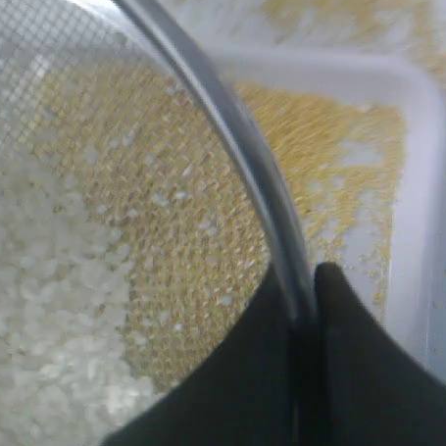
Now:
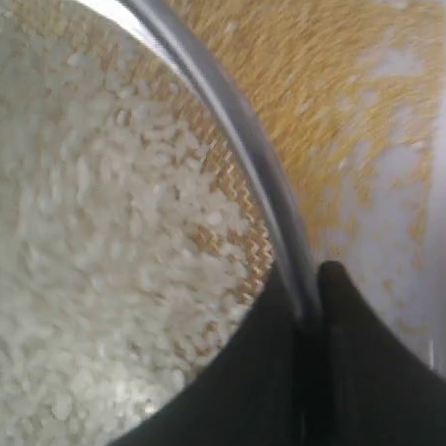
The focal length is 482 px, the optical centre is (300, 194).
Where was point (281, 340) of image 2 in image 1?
on the gripper
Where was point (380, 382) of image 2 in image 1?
on the gripper
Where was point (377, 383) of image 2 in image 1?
on the gripper
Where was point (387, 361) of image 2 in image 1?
on the gripper
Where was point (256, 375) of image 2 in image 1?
on the gripper
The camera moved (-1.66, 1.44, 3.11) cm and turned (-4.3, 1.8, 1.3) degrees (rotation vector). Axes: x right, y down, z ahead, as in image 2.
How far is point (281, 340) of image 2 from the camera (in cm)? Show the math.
Same point in image 1: it moves with the camera, so can't triangulate
Depth by eye ≈ 8.7 cm
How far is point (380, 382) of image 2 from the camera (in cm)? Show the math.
Same point in image 1: it moves with the camera, so can't triangulate
Depth by eye ≈ 7.8 cm
